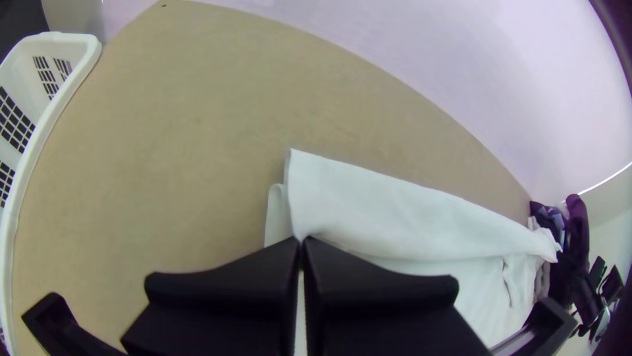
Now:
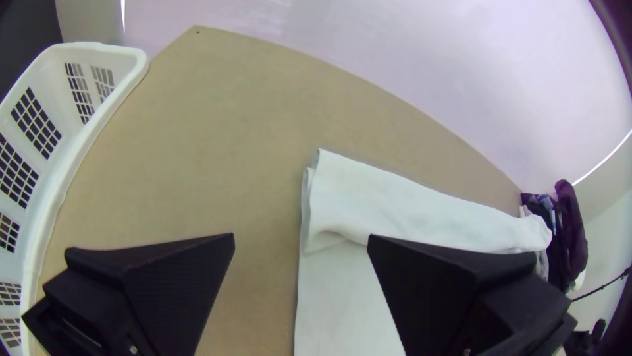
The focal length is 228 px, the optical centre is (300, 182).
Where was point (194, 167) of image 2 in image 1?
[130, 191]
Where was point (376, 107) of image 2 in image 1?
[380, 97]
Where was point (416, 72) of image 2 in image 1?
[430, 55]
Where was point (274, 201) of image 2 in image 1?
[227, 239]
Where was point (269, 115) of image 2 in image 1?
[231, 112]
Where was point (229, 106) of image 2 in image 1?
[180, 101]
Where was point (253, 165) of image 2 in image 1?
[201, 188]
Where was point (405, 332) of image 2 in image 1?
on the gripper
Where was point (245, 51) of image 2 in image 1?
[214, 25]
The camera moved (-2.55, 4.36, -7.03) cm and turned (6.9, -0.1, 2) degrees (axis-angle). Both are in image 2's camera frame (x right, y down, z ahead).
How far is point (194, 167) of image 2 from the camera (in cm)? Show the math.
Match in image 1: (130, 191)
Lens distortion: too large to triangulate
Estimated depth ≈ 21.0 cm
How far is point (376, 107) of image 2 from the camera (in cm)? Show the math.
Match in image 1: (380, 97)
Lens distortion: too large to triangulate
Estimated depth ≈ 34.3 cm
